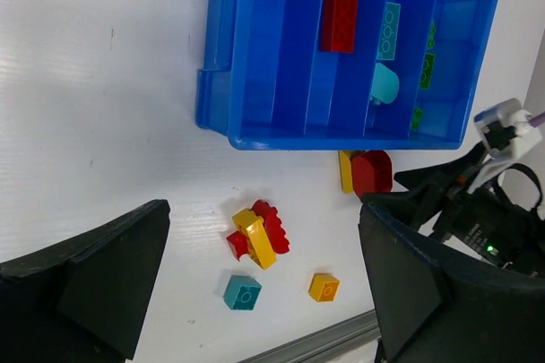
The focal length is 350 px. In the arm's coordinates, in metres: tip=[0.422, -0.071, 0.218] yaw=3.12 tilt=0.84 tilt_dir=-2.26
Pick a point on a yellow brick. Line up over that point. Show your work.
Yellow brick: pixel (324, 284)
Going straight down, the gripper lands at: (138, 140)
Gap right in the image ≈ 0.226 m
Gap up in the image ≈ -0.218 m
Image right, in the arm's axes = (cos(yaw), sin(yaw)) = (cos(3.12), sin(3.12)) = (-1.000, 0.022)
Image up, in the arm's axes = (-sin(yaw), cos(yaw)) = (-0.022, -1.000)
Move = gap right × image right + gap up × image up = 0.226 × (-1.000, 0.022) + (-0.218) × (-0.022, -1.000) = (-0.221, 0.223) m
Goal = tip + move = (0.422, -0.071) + (-0.221, 0.223) = (0.201, 0.152) m
Length of the move = √((-0.221)² + 0.223²) = 0.314 m
Lined up before the move (within 0.02 m)? 0.314 ≥ 0.02, so no
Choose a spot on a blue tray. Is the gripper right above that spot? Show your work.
Blue tray: pixel (272, 92)
Going straight down, the gripper lands at: (138, 140)
Gap right in the image ≈ 0.139 m
Gap up in the image ≈ 0.040 m
Image right, in the arm's axes = (cos(yaw), sin(yaw)) = (cos(3.12), sin(3.12)) = (-1.000, 0.022)
Image up, in the arm's axes = (-sin(yaw), cos(yaw)) = (-0.022, -1.000)
Move = gap right × image right + gap up × image up = 0.139 × (-1.000, 0.022) + 0.040 × (-0.022, -1.000) = (-0.140, -0.037) m
Goal = tip + move = (0.422, -0.071) + (-0.140, -0.037) = (0.282, -0.108) m
Length of the move = √((-0.140)² + (-0.037)²) = 0.145 m
Lined up (within 0.02 m)? 0.145 ≥ 0.02, so no
